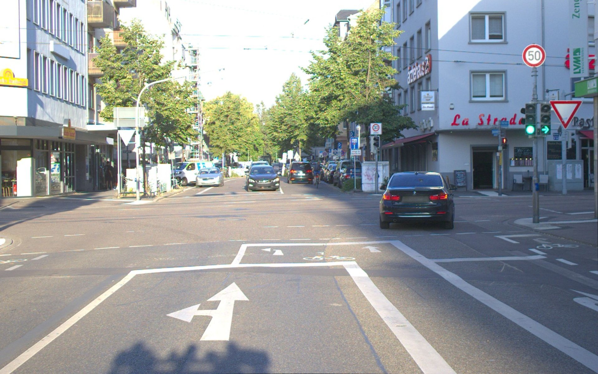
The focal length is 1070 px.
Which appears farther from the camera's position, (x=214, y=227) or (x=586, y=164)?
(x=586, y=164)

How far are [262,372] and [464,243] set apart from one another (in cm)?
1391

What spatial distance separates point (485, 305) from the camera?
12047 mm

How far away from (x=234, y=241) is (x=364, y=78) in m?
40.5

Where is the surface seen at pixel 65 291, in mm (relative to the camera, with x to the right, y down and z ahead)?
(-2907, 1354, 13425)

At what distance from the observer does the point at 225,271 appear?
15291mm

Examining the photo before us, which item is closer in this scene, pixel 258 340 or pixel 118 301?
pixel 258 340

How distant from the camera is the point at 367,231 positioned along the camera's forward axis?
24401 mm

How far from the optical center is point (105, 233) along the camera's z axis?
23.9 metres

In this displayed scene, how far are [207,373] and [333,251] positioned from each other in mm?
11500

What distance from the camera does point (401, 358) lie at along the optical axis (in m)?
8.56

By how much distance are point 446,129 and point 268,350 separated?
1925 inches

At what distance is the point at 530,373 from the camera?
8.12 m

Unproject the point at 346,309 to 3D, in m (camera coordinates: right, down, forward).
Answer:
(0.53, 1.37, 11.61)

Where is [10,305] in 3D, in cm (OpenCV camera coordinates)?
(-331, 140, 1231)

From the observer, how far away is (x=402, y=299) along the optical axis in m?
12.4

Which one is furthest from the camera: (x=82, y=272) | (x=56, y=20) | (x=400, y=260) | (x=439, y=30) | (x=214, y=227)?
(x=439, y=30)

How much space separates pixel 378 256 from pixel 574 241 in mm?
4939

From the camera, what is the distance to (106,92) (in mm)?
67127

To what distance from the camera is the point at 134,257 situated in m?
18.3

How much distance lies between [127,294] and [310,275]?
2907mm

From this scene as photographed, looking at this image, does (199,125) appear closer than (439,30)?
No

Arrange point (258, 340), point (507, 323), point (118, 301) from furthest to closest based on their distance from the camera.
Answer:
point (118, 301)
point (507, 323)
point (258, 340)
